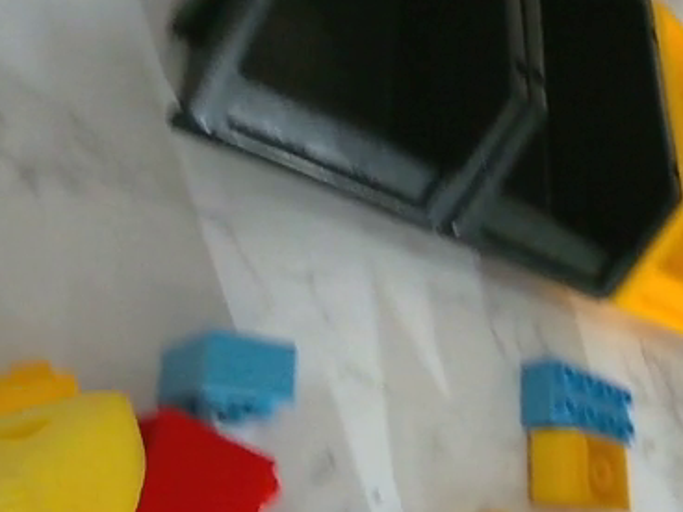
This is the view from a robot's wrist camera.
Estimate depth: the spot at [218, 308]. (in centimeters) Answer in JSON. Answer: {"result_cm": 26.5}
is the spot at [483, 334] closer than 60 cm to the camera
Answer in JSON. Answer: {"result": true}
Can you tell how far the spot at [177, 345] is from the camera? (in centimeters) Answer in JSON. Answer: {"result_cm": 23.9}
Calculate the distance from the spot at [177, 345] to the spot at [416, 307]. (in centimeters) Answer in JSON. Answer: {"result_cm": 12.0}
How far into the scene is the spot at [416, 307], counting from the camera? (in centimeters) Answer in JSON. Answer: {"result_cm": 32.4}
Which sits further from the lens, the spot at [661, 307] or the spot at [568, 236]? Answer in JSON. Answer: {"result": "spot at [661, 307]"}
